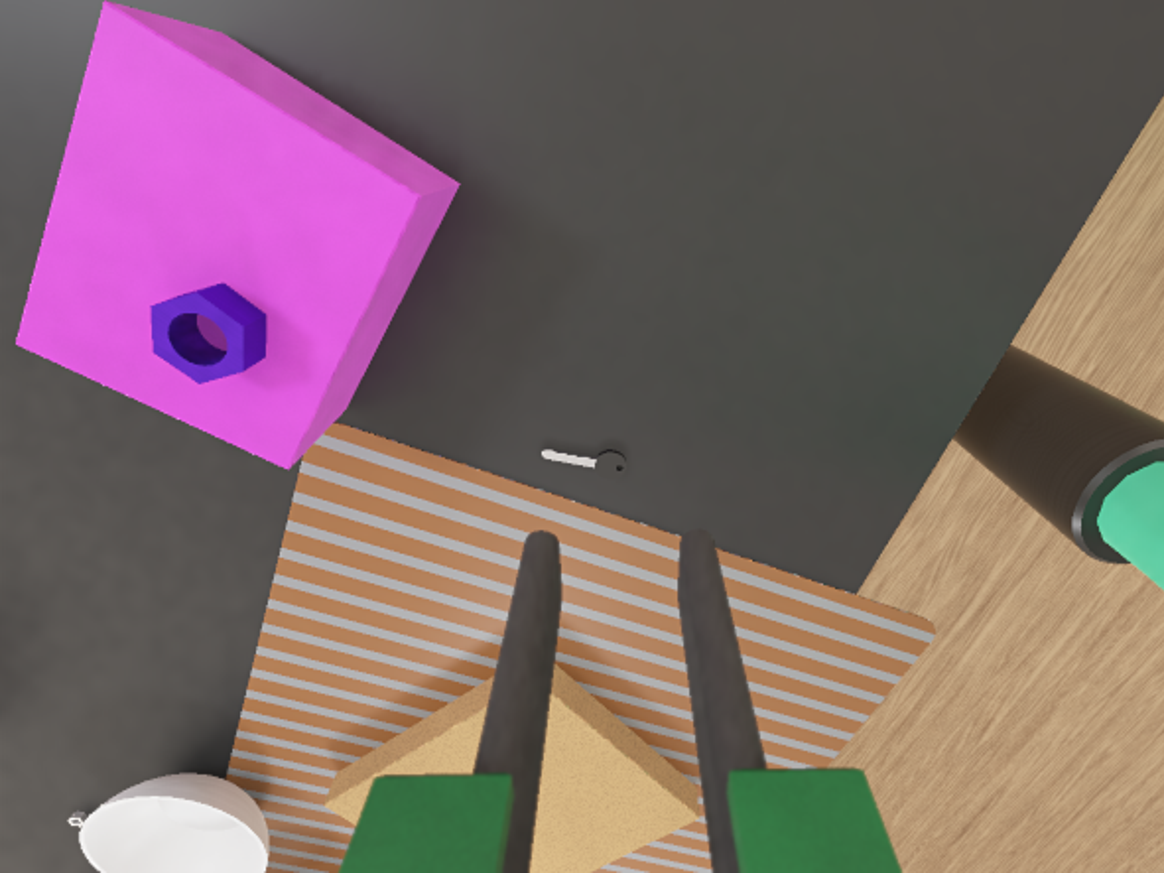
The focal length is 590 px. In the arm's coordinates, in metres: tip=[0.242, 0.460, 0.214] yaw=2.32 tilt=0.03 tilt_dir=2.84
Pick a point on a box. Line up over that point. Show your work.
Box: at (233, 209)
Spot straight below the gripper: (610, 324)
Offset right in the picture: about -0.140 m
Offset up in the picture: about 0.064 m
Picture right, in the arm's axes = (cos(yaw), sin(yaw)) = (cos(2.32), sin(2.32)) = (-0.681, 0.732)
Picture up, in the arm's axes = (-sin(yaw), cos(yaw)) = (-0.732, -0.681)
Move = offset right * picture right + offset up * picture up = -0.140 * (-0.681, 0.732) + 0.064 * (-0.732, -0.681) = (0.048, -0.146) m
Goal = tip + move = (0.242, 0.460) + (0.048, -0.146) = (0.290, 0.314) m
Length of the move = sqrt(0.048^2 + (-0.146)^2) = 0.154 m
Lined up before moving (within 0.02 m)? 0.154 >= 0.02, so no
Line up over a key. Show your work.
Key: at (599, 462)
Spot straight below the gripper: (610, 324)
Offset right in the picture: about -0.007 m
Offset up in the picture: about -0.081 m
Picture right, in the arm's axes = (cos(yaw), sin(yaw)) = (cos(2.32), sin(2.32)) = (-0.681, 0.732)
Picture up, in the arm's axes = (-sin(yaw), cos(yaw)) = (-0.732, -0.681)
Move = offset right * picture right + offset up * picture up = -0.007 * (-0.681, 0.732) + (-0.081) * (-0.732, -0.681) = (0.064, 0.050) m
Goal = tip + move = (0.242, 0.460) + (0.064, 0.050) = (0.306, 0.510) m
Length of the move = sqrt(0.064^2 + 0.050^2) = 0.081 m
Lined up before moving (within 0.02 m)? 0.081 >= 0.02, so no
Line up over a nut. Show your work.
Nut: at (190, 341)
Spot straight below the gripper: (610, 324)
Offset right in the picture: about -0.164 m
Offset up in the picture: about 0.016 m, ignoring height (the point only appears below the landing spot because of the viewpoint)
Picture right, in the arm's axes = (cos(yaw), sin(yaw)) = (cos(2.32), sin(2.32)) = (-0.681, 0.732)
Picture up, in the arm's axes = (-sin(yaw), cos(yaw)) = (-0.732, -0.681)
Move = offset right * picture right + offset up * picture up = -0.164 * (-0.681, 0.732) + 0.016 * (-0.732, -0.681) = (0.100, -0.131) m
Goal = tip + move = (0.242, 0.460) + (0.100, -0.131) = (0.342, 0.329) m
Length of the move = sqrt(0.100^2 + (-0.131)^2) = 0.165 m
Lined up before moving (within 0.02 m)? 0.165 >= 0.02, so no
